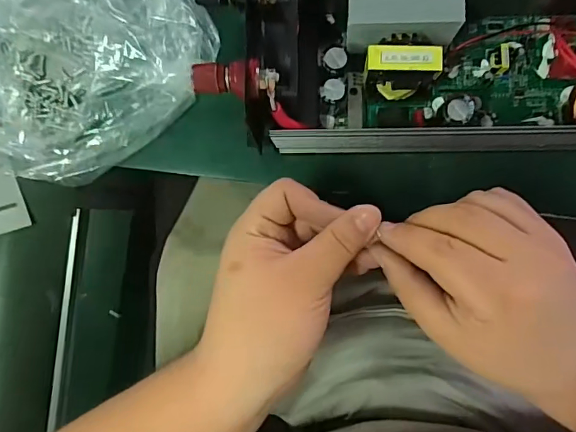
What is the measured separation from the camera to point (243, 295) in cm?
23.7

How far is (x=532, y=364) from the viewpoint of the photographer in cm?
21.2

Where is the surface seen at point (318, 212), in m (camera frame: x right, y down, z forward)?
(0.017, -0.002, 0.253)

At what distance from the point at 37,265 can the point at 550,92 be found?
0.387 metres

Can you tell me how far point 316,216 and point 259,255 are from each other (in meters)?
0.040

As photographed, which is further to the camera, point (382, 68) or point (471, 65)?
point (471, 65)

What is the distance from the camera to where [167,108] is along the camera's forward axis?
1.067 ft

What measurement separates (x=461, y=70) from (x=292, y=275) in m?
0.191

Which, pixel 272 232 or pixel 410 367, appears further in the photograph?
pixel 410 367

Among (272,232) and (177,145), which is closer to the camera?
(272,232)

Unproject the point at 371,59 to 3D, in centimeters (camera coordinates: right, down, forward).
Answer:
(5.0, -9.3, 26.3)

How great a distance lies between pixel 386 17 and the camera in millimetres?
267

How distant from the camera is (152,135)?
0.331 m

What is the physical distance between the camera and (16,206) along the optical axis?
336mm

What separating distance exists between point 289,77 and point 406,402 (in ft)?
0.727

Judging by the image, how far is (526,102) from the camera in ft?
0.982

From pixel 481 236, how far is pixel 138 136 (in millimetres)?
240

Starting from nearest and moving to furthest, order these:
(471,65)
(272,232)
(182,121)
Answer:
(272,232)
(471,65)
(182,121)

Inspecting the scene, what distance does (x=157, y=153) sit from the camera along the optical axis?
343 millimetres

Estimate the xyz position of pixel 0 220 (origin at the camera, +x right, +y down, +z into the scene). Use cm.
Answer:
(-19.9, 0.2, 33.4)

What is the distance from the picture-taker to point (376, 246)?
0.246 metres

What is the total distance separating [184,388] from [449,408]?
0.170m

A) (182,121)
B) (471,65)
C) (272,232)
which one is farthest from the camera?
(182,121)
